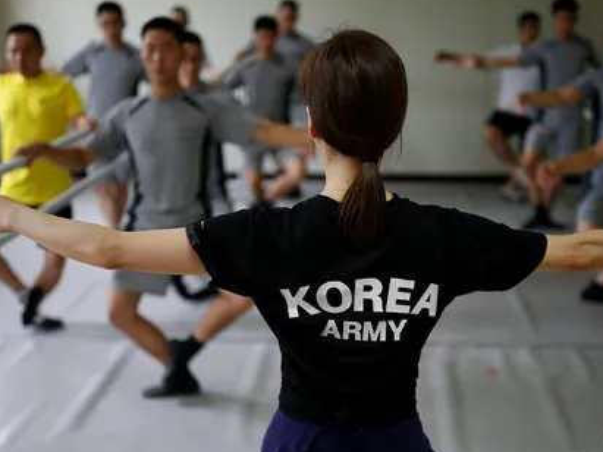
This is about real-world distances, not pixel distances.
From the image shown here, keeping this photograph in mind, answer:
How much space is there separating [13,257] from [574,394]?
364cm

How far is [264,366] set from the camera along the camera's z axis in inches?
150

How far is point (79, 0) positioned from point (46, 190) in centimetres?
414

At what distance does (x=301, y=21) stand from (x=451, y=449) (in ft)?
17.3

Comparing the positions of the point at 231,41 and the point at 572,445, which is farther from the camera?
the point at 231,41

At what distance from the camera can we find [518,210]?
680cm

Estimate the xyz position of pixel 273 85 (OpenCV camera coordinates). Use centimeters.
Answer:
(-18, -94, 614)

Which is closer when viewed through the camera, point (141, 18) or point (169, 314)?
point (169, 314)

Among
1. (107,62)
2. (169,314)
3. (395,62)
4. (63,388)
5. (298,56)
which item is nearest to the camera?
(395,62)

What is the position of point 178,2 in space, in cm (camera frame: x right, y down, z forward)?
(-103, -188, 776)

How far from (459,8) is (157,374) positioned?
4.92m

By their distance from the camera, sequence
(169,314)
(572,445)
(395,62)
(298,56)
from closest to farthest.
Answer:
(395,62)
(572,445)
(169,314)
(298,56)

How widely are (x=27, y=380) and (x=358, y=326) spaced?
265 cm

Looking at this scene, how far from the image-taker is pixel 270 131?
3.31m

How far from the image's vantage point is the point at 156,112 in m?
3.47

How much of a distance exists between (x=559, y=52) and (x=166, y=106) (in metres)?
3.68

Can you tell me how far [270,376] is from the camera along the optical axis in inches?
145

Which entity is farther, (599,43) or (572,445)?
(599,43)

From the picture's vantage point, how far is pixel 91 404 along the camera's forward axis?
3.45 metres

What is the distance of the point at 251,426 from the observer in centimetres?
324

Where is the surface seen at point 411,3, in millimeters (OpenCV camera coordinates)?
(921, -1857, 7571)

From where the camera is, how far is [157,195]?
3493mm

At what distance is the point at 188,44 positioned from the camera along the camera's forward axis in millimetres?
5020
